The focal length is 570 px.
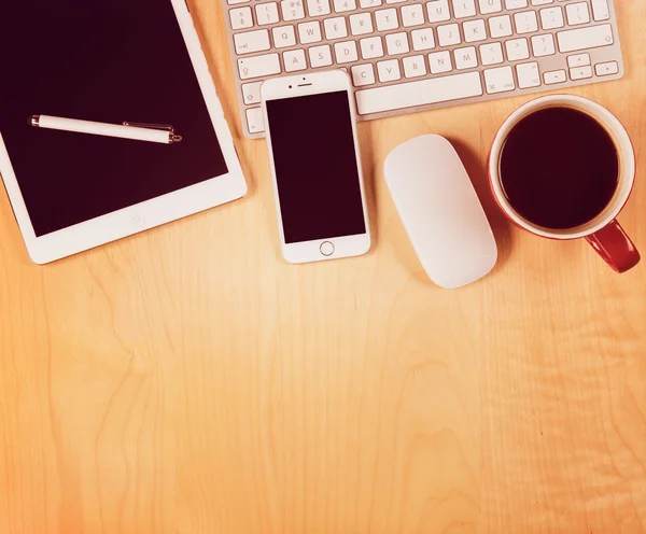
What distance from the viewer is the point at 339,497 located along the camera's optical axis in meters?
0.56

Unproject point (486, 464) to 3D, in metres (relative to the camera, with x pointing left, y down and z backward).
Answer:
(-0.16, 0.19, -0.55)

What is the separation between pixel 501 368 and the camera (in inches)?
21.8

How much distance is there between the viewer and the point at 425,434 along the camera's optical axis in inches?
21.9

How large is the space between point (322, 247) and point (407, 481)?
0.81ft

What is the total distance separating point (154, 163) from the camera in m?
0.55

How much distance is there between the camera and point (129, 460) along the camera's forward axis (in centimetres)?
57

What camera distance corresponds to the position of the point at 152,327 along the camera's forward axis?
570 mm

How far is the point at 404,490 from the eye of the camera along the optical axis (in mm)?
559

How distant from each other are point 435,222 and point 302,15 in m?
0.23

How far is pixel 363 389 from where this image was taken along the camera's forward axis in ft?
1.84

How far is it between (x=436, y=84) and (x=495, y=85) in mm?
56

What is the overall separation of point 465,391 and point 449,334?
6 centimetres

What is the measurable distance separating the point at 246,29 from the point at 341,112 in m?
0.12

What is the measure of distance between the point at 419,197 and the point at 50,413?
16.9 inches

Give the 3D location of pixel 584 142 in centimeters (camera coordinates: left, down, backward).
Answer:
(-22, -11, -48)

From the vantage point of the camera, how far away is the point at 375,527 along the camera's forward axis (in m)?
0.56

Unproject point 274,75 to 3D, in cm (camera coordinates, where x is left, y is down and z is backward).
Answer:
(5, -18, -54)
